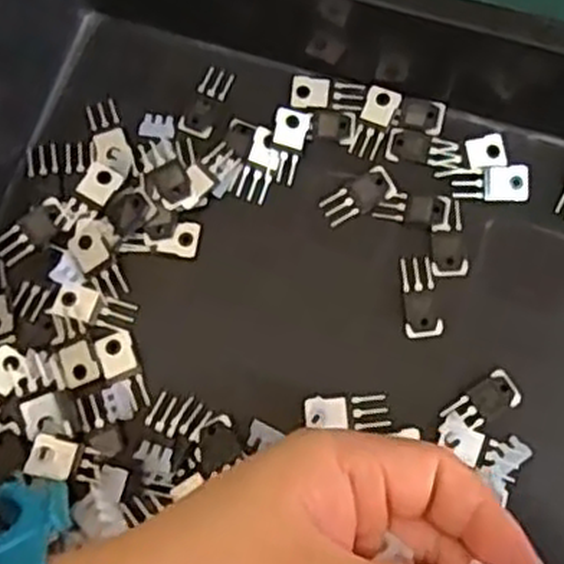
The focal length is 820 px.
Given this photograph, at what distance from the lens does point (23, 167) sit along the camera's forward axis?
38.5 cm

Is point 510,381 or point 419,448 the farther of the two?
point 510,381

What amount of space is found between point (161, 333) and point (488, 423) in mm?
144

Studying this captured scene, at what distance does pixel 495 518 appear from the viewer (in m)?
0.254

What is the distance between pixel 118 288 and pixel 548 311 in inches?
7.40

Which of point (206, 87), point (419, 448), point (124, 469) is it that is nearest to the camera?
point (419, 448)

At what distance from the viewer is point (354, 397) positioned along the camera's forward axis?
0.350 meters

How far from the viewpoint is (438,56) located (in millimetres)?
375

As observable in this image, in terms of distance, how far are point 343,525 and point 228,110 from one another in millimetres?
209

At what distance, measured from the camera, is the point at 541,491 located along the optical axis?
33.2 cm

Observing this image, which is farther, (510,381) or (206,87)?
(206,87)

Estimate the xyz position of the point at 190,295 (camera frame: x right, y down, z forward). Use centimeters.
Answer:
(-4.0, 0.5, 36.7)

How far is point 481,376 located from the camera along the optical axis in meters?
0.347

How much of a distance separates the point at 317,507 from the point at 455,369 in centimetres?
12.2

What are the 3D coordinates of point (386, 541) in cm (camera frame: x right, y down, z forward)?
(3.3, 8.1, 26.3)

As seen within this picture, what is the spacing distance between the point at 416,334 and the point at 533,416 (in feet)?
0.194

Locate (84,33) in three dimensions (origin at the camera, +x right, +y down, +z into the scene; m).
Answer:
(-0.096, -0.121, 0.398)

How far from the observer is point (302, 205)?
373 mm

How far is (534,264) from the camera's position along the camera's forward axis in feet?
1.172

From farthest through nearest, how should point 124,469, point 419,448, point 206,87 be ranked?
point 206,87 → point 124,469 → point 419,448

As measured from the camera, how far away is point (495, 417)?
13.44 inches

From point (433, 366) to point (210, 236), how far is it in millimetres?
114

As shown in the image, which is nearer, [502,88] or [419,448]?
[419,448]
